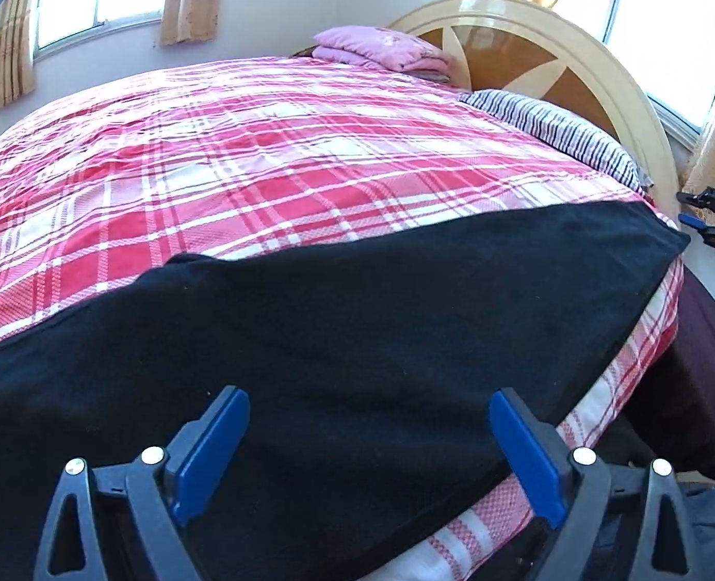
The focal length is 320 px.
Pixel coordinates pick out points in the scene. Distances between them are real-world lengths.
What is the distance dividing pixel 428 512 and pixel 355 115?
49.6 centimetres

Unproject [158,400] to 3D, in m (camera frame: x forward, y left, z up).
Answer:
(0.104, 0.081, -0.043)

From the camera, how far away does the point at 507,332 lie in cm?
16.8

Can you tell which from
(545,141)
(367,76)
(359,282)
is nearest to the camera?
(359,282)

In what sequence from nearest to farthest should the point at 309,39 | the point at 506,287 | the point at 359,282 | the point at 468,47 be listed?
the point at 359,282 → the point at 506,287 → the point at 468,47 → the point at 309,39

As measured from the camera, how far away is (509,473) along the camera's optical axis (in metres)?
0.12

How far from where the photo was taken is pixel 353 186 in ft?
0.84

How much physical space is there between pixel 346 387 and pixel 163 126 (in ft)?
1.40

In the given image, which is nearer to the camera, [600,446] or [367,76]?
[600,446]

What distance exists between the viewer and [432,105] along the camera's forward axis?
646 mm

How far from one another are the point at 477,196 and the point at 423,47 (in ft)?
3.78

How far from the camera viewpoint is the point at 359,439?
0.12m

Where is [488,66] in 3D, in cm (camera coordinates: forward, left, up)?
(102.1, -55.2, 97.2)

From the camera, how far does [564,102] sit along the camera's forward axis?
0.82 metres

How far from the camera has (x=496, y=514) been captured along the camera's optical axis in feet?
0.36

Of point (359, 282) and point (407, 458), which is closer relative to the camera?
point (407, 458)

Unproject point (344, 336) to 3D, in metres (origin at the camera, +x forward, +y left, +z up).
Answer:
(0.147, 0.006, -0.021)

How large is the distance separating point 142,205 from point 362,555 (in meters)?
0.27

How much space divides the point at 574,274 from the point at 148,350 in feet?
0.95

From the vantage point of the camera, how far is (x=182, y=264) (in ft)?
0.46

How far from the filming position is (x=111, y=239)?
0.17 m

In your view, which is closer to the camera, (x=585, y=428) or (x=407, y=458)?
(x=407, y=458)

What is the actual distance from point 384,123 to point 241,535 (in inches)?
19.51
